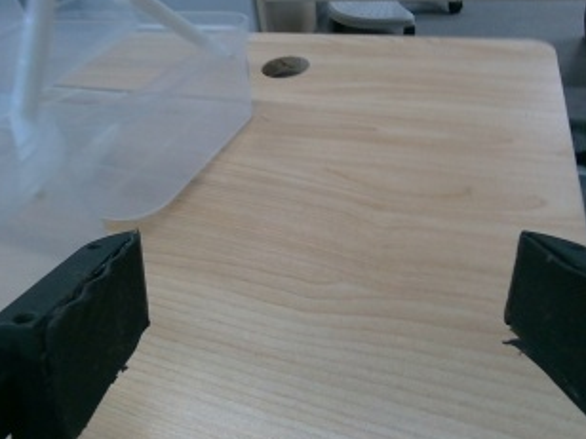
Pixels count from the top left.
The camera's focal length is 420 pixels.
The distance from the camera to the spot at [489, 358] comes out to 18.8 cm.
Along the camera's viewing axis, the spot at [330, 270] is 23.5 cm out.
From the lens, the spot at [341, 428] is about 17.4 cm away.
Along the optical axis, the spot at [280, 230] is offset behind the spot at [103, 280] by 18.6 cm.
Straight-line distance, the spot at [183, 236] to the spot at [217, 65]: 12.6 cm.
